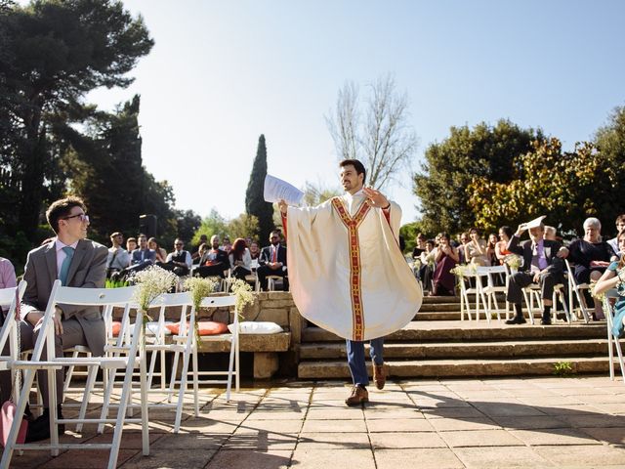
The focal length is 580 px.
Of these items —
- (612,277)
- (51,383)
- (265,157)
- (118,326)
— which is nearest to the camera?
(51,383)

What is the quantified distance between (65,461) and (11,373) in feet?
3.23

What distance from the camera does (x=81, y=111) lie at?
84.5 ft

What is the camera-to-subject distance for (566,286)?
27.6 ft

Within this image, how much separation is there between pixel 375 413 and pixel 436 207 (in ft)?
82.3

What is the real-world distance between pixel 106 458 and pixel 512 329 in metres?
5.51

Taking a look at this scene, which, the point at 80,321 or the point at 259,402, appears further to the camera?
the point at 259,402

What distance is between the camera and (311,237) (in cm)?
536

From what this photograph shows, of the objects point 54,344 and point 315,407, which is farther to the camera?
point 315,407

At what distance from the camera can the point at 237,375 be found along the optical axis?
5.94 meters

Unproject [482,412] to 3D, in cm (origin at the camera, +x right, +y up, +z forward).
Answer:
(127, -133, 432)

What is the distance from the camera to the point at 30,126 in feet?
75.5

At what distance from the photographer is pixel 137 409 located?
4867 mm

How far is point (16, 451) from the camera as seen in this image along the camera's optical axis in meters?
3.43

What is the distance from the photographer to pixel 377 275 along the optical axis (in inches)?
208

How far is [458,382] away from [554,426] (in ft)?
7.51

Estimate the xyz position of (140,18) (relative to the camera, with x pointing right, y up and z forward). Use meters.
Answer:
(-8.31, 10.43, 27.86)

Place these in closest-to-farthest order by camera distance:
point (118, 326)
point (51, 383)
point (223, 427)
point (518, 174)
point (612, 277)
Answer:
point (51, 383)
point (223, 427)
point (612, 277)
point (118, 326)
point (518, 174)

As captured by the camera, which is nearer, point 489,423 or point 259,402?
point 489,423

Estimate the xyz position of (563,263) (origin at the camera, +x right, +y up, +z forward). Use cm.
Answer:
(363, -42, 834)

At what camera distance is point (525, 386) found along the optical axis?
5641mm

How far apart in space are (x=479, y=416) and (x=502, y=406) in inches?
17.5

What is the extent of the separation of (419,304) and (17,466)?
3.44m
